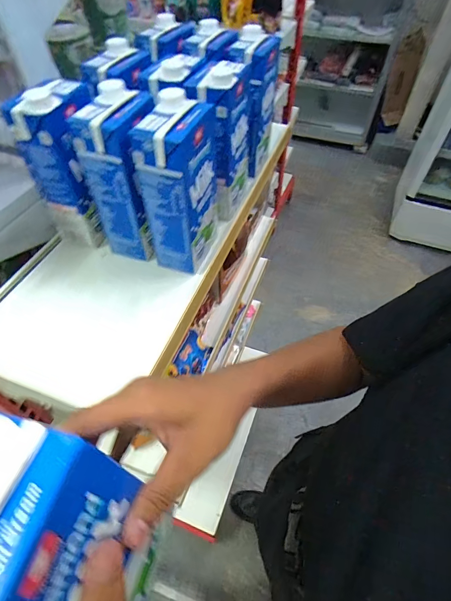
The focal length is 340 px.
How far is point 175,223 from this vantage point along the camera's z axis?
1.369 ft

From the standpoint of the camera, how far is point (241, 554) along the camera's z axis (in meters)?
1.275

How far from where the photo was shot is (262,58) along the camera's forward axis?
50.1 cm

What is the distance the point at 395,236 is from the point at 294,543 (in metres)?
2.388

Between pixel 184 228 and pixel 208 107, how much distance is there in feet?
0.449

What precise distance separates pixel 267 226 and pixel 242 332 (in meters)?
0.376

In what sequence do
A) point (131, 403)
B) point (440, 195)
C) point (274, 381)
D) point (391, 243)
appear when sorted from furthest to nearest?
point (391, 243), point (440, 195), point (274, 381), point (131, 403)

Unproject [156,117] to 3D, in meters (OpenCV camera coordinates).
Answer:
(-0.074, -0.195, 0.364)

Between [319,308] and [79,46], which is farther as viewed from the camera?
[319,308]

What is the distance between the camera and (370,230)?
2446 mm

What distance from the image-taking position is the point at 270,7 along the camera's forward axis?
127.2 centimetres

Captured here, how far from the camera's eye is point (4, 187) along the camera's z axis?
595 millimetres

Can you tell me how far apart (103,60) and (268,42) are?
245 millimetres

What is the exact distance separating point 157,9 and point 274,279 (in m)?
1.374

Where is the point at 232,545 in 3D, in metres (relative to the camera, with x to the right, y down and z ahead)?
(0.025, 0.915, 1.279)

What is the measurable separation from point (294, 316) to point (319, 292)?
0.282m

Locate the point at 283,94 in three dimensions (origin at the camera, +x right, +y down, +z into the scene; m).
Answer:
(0.270, -0.964, 1.596)

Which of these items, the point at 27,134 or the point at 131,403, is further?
the point at 27,134

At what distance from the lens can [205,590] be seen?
1212 mm

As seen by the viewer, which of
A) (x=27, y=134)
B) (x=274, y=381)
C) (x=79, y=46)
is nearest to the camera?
(x=274, y=381)

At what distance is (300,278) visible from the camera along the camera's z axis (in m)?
2.114

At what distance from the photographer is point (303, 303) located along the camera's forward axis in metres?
2.035

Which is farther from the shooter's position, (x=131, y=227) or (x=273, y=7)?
(x=273, y=7)
